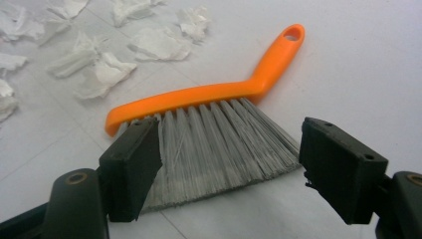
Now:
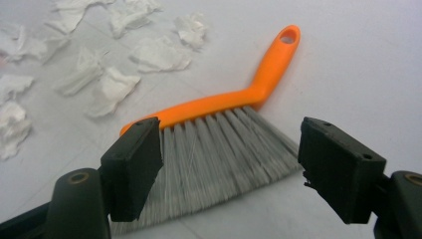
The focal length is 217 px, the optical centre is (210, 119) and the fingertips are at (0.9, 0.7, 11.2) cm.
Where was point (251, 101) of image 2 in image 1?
[249, 92]
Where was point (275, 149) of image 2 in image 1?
[271, 144]
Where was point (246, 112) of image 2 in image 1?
[243, 103]
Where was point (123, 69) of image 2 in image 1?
[121, 56]
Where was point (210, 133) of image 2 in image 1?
[203, 123]
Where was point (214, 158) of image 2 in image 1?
[204, 148]
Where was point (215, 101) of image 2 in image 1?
[211, 90]
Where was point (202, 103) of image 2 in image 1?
[197, 91]
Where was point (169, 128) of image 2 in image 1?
[160, 115]
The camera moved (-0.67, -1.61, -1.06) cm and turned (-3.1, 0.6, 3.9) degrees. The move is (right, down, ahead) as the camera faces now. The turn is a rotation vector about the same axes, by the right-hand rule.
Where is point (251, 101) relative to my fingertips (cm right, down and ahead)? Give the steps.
Match in image 1: (249, 92)
Lens distortion: small
With the camera's turn undone = (249, 92) rotated by (3.1, -0.6, -3.9) degrees = (245, 78)
Disparity in y = 78 - 101 = -23 px
Pixels from centre = 78 - 119 = -41 px
Depth = (focal length * move down - pixels from centre * move ahead) / disparity = (217 * (-1.61) - (-41) * (-1.06)) / (-23) = (-349.37 - 43.46) / (-23) = -392.83 / (-23) = 17.1 cm
Right of the camera = (x - centre x) * depth / focal length = (251 - 210) * 17.1 / 217 = 3.2 cm
Down from the camera = (y - centre y) * depth / focal length = (101 - 119) * 17.1 / 217 = -1.4 cm
Offset = (right, down, depth) - fingertips = (3.2, -1.4, 17.1) - (0.9, 0.7, 11.2) = (2.3, -2.1, 5.9) cm
If I closed now, would that point be between the fingertips? no
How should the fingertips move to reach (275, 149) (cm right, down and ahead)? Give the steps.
Match in image 1: (271, 144)
Lens distortion: small
With the camera's turn undone = (271, 144) rotated by (3.1, -0.6, -3.9) degrees = (269, 128)
Disparity in y = 128 - 149 = -21 px
Pixels from centre = 128 - 119 = 9 px
Depth = (focal length * move down - pixels from centre * move ahead) / disparity = (217 * (-1.61) - 9 * (-1.06)) / (-21) = (-349.37 - (-9.54)) / (-21) = -339.83 / (-21) = 16.2 cm
Right of the camera = (x - centre x) * depth / focal length = (275 - 210) * 16.2 / 217 = 4.9 cm
Down from the camera = (y - centre y) * depth / focal length = (149 - 119) * 16.2 / 217 = 2.2 cm
Offset = (right, down, depth) - fingertips = (4.9, 2.2, 16.2) - (0.9, 0.7, 11.2) = (4.0, 1.5, 5.0) cm
If I closed now, would that point be between the fingertips? no
